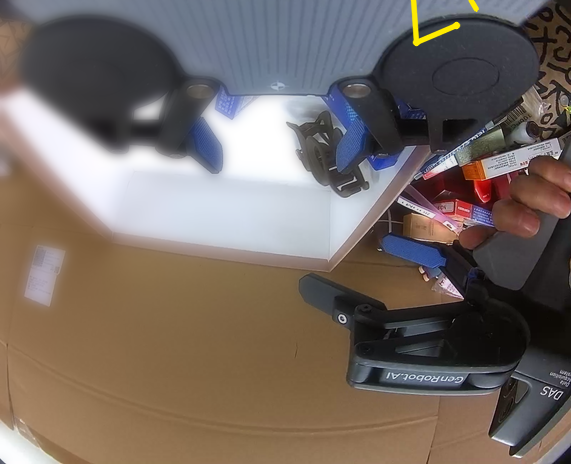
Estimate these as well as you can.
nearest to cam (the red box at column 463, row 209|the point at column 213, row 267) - The red box at column 463, row 209.
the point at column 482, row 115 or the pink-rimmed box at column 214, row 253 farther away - The pink-rimmed box at column 214, row 253.
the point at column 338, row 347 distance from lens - 29.2 centimetres.
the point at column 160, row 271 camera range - 31.5 centimetres.
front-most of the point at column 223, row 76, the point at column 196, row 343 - The point at column 223, row 76.
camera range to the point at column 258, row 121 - 27.5 centimetres.
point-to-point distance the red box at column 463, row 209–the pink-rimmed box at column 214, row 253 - 30.5 centimetres.
